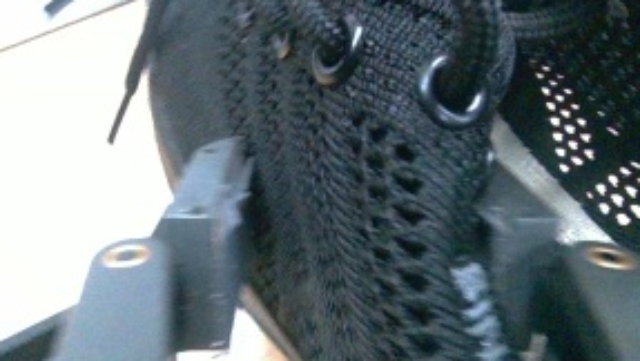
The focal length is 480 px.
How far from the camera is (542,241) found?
0.08 metres

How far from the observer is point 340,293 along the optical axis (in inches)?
3.53

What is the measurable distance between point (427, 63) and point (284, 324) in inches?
2.36

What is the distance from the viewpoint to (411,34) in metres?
0.08

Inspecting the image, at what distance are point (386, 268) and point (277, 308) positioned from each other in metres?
0.03

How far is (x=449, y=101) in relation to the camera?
0.08 m

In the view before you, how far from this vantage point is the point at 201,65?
123 millimetres

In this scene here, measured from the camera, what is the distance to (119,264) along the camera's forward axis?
70 mm

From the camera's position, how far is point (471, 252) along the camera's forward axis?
81 millimetres

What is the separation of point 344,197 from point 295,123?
0.063 feet

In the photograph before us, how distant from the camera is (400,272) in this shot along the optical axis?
8.2 cm

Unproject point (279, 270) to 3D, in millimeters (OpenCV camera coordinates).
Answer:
(-8, 19, 102)

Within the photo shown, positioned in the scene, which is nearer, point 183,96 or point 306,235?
point 306,235

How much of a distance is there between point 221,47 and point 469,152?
0.06 meters

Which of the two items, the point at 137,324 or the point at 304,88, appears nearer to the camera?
the point at 137,324

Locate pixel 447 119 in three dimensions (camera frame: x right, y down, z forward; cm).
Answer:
(2.2, -1.0, 8.3)

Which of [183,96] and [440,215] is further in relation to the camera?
[183,96]

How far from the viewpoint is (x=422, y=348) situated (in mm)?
80

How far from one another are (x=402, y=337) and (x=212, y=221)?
3.7cm

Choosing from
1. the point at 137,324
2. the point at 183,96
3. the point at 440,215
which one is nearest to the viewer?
the point at 137,324

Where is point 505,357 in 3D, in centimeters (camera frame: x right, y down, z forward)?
(3.0, 2.8, 7.8)

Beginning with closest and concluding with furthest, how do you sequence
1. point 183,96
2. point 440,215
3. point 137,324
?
point 137,324, point 440,215, point 183,96

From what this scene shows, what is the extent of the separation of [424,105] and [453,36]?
1.2 cm
